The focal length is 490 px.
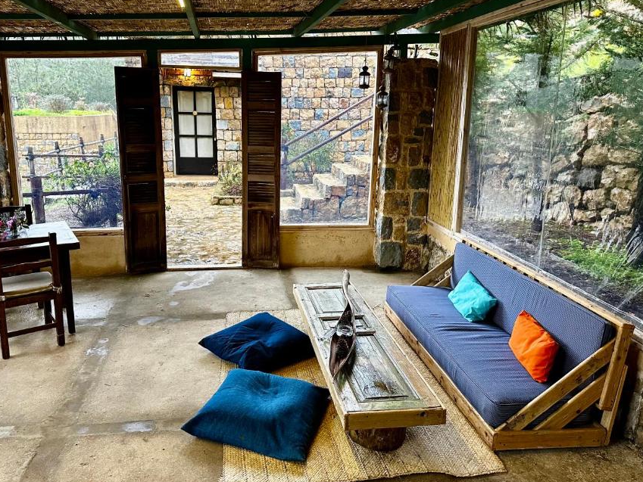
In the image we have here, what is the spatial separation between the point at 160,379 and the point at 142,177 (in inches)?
111

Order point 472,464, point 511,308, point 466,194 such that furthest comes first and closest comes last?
point 466,194, point 511,308, point 472,464

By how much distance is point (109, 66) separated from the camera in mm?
5488

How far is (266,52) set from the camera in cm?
567

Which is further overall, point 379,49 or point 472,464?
point 379,49

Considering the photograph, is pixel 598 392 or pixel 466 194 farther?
pixel 466 194

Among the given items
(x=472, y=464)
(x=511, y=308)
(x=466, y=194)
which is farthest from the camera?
(x=466, y=194)

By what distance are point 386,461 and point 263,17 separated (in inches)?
158

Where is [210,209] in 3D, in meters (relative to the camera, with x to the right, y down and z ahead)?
(-2.21, -0.64, 9.64)

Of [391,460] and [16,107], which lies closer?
[391,460]

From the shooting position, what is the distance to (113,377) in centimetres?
356

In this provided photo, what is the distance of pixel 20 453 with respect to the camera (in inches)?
108

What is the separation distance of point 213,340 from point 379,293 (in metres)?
2.11

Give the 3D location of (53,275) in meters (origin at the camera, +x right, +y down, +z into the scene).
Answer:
(-2.16, 0.27, 3.83)

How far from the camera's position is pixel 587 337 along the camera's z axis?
9.65ft

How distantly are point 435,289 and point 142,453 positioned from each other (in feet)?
9.18

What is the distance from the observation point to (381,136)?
19.4 feet

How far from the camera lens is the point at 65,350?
12.9 ft

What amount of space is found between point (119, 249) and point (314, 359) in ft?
10.4

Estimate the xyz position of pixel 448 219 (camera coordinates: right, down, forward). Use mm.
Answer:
(1373, -233, 5370)

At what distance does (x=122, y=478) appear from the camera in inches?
102

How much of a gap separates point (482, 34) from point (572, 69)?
4.61 ft

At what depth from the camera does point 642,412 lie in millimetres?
2925
